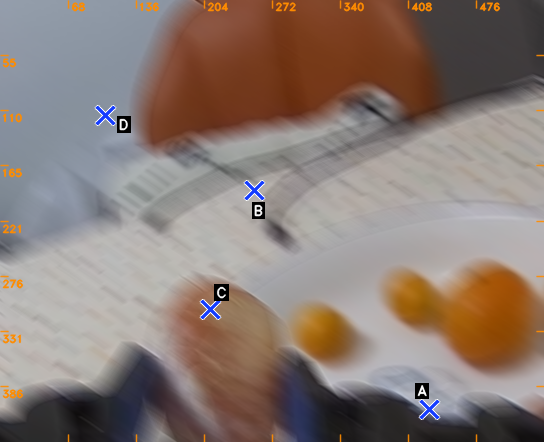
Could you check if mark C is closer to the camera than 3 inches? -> Nope.
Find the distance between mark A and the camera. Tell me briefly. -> I'd say 9.0 inches.
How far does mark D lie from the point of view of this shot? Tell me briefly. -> I'd say 69.1 inches.
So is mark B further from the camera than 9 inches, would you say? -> Yep.
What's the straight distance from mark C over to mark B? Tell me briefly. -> Around 15.2 inches, point to point.
